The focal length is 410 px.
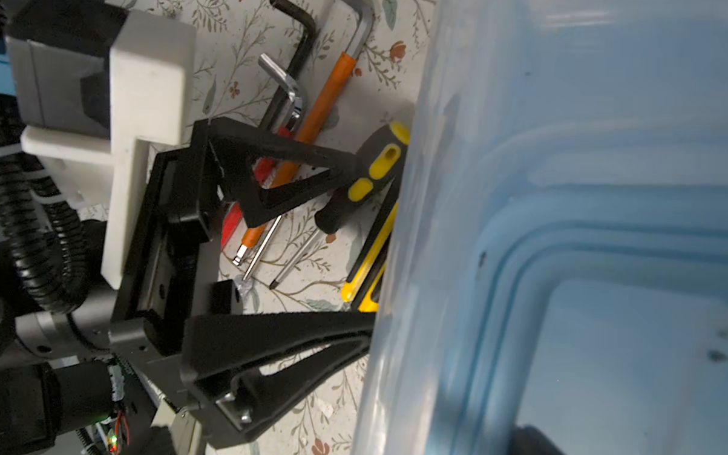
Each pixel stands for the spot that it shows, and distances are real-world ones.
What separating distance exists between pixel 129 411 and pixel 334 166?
37.4cm

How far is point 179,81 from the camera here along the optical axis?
4.58 inches

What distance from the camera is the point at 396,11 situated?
25.4cm

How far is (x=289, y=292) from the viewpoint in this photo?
1.001 ft

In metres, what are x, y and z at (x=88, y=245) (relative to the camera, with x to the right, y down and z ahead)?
(-0.117, 0.007, 0.165)

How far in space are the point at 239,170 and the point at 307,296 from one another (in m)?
0.109

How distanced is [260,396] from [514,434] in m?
0.108

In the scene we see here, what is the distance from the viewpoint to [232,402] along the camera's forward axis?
0.152 metres

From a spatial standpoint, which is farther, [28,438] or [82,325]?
[28,438]

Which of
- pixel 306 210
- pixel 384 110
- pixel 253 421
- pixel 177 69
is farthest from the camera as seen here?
pixel 306 210

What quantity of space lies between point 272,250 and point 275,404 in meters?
0.162

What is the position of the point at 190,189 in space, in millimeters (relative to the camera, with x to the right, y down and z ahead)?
(-79, -16, 179)

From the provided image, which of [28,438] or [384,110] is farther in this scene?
[28,438]

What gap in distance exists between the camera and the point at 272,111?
31.0cm

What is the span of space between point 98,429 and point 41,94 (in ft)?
1.686

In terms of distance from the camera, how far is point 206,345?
0.134 metres

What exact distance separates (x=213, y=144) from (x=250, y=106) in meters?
0.140

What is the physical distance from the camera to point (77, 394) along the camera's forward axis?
0.401 metres

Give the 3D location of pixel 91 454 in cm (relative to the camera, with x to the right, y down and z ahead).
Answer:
(-33.1, 25.7, 47.9)

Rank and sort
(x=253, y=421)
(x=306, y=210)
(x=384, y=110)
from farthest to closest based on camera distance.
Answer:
(x=306, y=210)
(x=384, y=110)
(x=253, y=421)

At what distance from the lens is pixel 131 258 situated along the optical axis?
157mm

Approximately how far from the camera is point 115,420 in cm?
43.1
